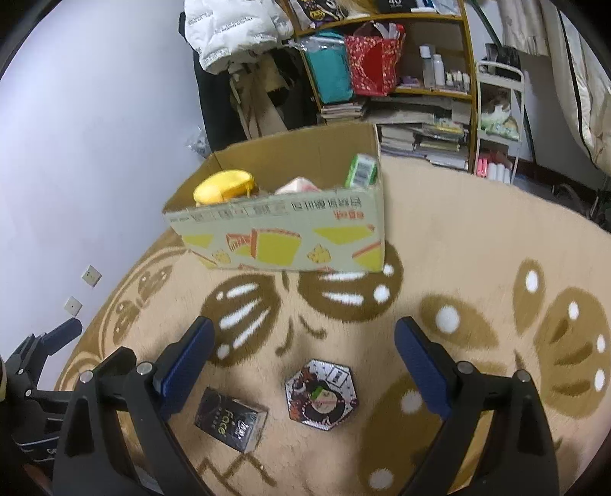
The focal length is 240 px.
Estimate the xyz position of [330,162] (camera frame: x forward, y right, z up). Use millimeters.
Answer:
(304, 35, 124)

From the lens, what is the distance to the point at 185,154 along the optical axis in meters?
1.064

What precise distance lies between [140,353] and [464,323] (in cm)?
41.2

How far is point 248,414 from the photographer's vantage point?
0.558 feet

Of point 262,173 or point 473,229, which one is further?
point 262,173

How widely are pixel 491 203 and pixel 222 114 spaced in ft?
3.467

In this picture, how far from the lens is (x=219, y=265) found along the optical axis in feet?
1.005

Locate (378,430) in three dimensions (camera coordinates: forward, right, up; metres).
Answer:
(0.149, 0.062, -0.149)

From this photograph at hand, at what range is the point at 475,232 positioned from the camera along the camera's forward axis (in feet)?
0.780

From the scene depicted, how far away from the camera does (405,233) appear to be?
0.887 ft

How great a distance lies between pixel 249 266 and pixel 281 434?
0.197 metres

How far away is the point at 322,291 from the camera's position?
0.254 metres

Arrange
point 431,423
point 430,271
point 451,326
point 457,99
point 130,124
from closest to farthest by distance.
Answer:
point 431,423 < point 451,326 < point 430,271 < point 457,99 < point 130,124

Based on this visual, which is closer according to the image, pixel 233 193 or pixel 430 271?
pixel 430 271

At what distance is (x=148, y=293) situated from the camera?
1.166 feet

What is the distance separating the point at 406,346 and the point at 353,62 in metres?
0.938

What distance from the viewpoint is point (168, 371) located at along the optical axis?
2.69 inches
